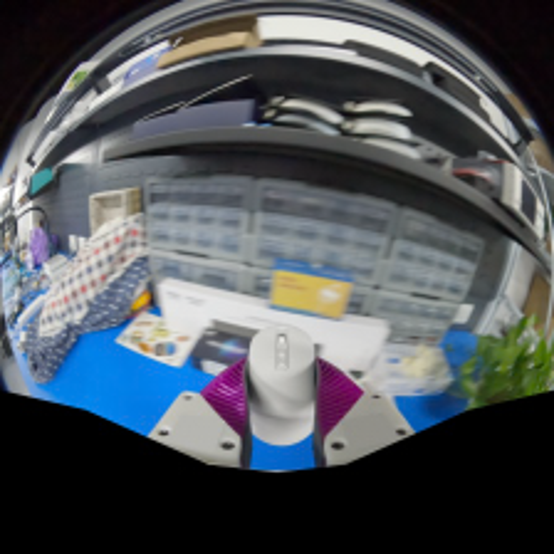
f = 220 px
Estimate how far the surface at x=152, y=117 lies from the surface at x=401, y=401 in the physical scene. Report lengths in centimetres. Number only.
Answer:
83.8
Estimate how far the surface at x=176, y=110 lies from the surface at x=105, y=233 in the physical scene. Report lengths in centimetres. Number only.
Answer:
41.5
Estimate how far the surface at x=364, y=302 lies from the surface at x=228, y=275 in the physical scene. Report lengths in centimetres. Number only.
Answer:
31.6
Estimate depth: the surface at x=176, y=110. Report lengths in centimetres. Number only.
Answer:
28.5
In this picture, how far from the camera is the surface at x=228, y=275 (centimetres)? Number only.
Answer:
49.0
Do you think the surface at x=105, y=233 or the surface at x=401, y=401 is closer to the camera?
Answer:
surface at x=401, y=401
